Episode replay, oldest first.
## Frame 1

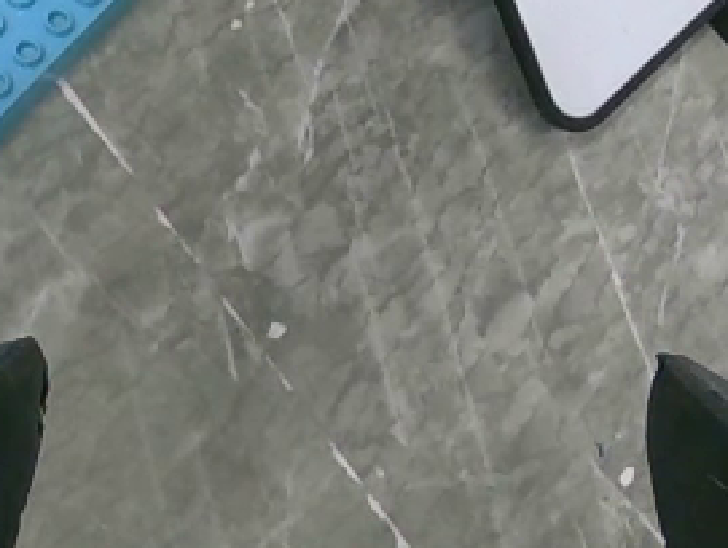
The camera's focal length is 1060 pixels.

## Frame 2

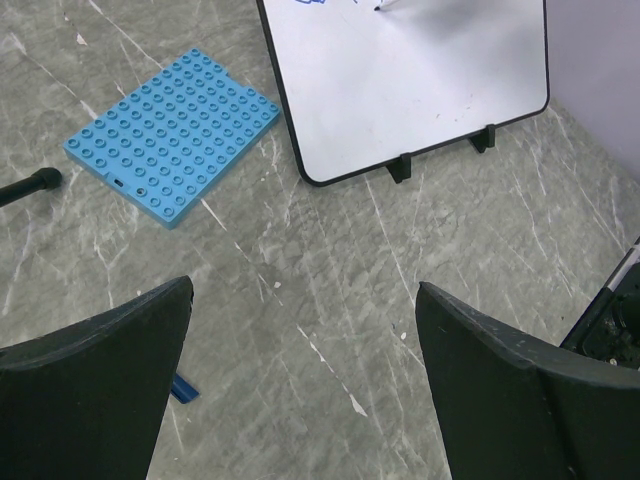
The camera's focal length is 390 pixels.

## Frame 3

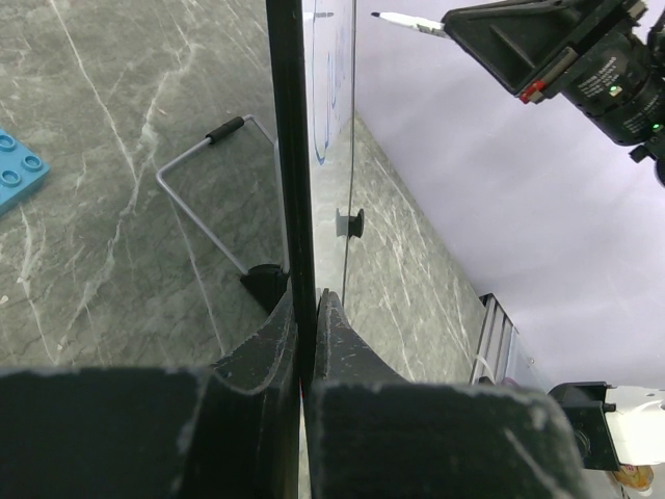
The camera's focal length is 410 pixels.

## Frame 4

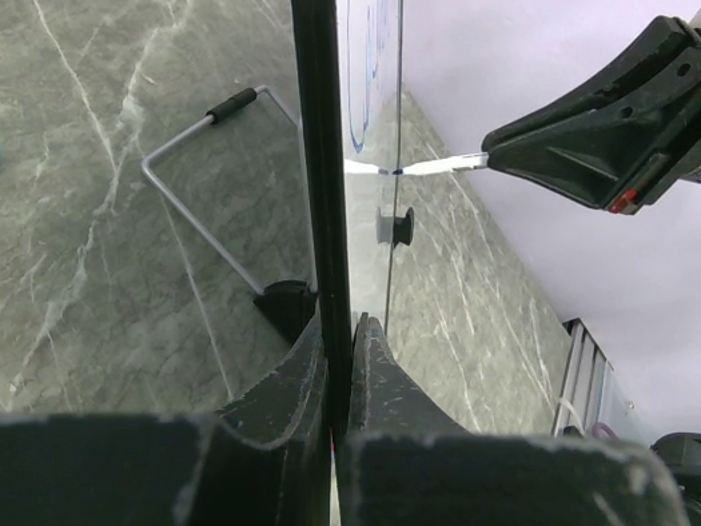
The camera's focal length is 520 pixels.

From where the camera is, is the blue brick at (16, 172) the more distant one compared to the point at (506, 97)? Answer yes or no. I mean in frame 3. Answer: No
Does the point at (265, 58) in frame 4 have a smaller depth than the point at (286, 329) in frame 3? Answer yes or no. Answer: No
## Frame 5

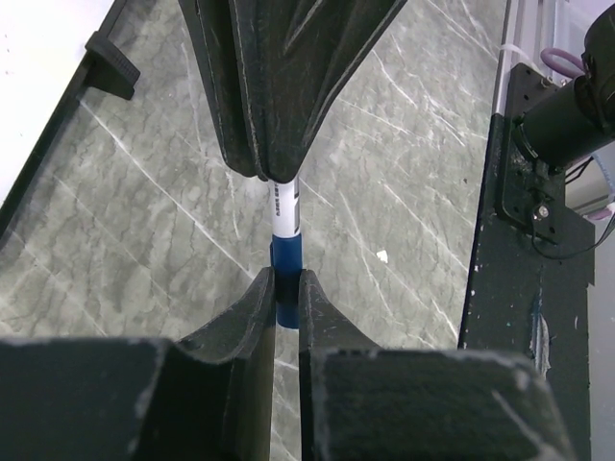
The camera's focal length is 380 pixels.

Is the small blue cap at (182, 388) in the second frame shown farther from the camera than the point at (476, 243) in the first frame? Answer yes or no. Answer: No
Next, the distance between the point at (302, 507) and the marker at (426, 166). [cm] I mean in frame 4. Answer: ~28.4 centimetres
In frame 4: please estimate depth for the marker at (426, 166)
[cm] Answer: ~32.5 centimetres
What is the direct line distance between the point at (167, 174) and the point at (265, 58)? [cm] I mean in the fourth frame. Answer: ~17.2 centimetres
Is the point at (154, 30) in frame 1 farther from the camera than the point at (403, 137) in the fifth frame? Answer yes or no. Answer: Yes
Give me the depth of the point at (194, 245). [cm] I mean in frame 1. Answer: ~37.4 centimetres
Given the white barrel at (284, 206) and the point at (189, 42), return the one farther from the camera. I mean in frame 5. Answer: The point at (189, 42)
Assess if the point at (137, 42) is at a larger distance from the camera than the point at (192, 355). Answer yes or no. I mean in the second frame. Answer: Yes
